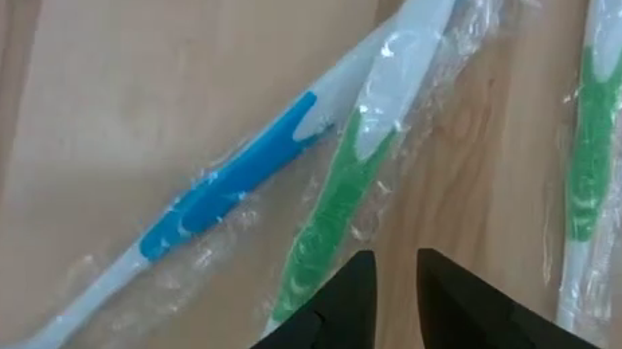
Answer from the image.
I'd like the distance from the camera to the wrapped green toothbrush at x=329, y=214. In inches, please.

4.9 in

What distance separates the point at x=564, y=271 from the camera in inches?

5.3 in

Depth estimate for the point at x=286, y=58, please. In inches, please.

5.1 in

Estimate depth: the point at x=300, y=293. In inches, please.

4.9 in

